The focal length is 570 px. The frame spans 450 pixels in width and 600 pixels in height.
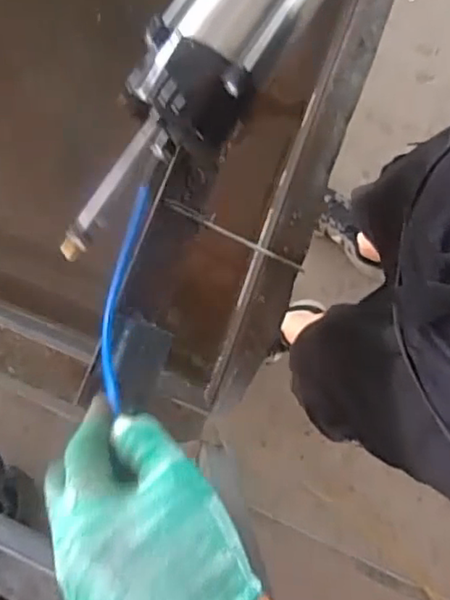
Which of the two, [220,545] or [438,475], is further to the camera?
[438,475]

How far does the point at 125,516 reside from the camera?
323 mm

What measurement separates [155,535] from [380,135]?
1248mm

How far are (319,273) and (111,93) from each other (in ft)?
2.602

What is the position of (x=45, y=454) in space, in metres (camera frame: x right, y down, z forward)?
(-0.401, 0.322, 1.329)

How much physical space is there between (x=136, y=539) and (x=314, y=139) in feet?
1.358

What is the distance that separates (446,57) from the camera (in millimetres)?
1378

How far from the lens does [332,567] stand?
1331 mm

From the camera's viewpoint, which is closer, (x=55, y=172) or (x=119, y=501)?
(x=119, y=501)

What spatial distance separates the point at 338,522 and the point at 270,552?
16.2cm

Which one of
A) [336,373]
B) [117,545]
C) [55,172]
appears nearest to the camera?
[117,545]

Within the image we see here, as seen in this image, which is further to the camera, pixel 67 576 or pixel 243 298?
pixel 243 298

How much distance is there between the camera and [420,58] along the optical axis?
1.375 metres

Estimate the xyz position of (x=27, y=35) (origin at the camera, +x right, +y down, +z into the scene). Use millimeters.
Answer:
(-272, -363, 703)

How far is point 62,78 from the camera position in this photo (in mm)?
749

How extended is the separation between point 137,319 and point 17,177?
363 mm

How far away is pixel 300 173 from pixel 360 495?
0.985 m

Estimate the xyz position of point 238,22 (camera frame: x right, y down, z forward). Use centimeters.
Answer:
(1.2, -23.2, 44.0)

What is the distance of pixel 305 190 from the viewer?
583 millimetres

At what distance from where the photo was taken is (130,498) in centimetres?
32.9

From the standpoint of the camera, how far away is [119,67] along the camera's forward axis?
0.759m

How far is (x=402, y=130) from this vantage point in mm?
1373

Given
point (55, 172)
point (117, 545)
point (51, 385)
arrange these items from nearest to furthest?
1. point (117, 545)
2. point (51, 385)
3. point (55, 172)
